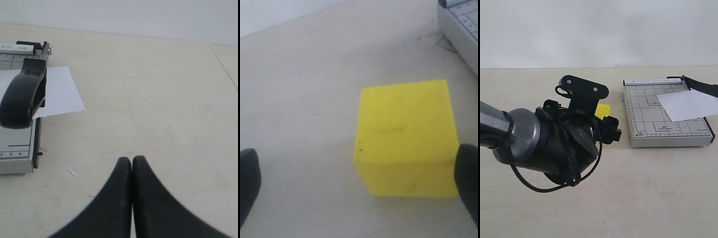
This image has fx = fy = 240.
[request] Could you check which is nearer to the camera, pixel <153, 108> or pixel <78, 49>?
[a] pixel <153, 108> [b] pixel <78, 49>
[reply] [a]
[request] Camera-wise, pixel <105, 10> or pixel <190, 140>, which is closer?
[a] pixel <105, 10> [b] pixel <190, 140>
[reply] [b]
[request] Need the closer of pixel <203, 36> and pixel <71, 176> to the camera.
[a] pixel <203, 36> [b] pixel <71, 176>
[reply] [b]
[request] Please determine how far apart pixel <190, 140> and pixel <24, 145> are.
[a] 14.3 cm [b] 7.7 cm [c] 48.7 cm [d] 26.4 cm
[reply] [d]
[request] What distance is there between pixel <71, 176> and pixel <105, 10>?
[a] 59.9 cm [b] 39.3 cm
[reply] [b]
[request] I want to know how far pixel <153, 108> is from pixel <78, 49>.
[a] 40.5 cm [b] 74.6 cm [c] 22.0 cm [d] 12.0 cm
[reply] [c]
[request] how far away is pixel <24, 145> from the camera in this shot
[a] 31.7 cm [b] 47.3 cm
[reply] [a]
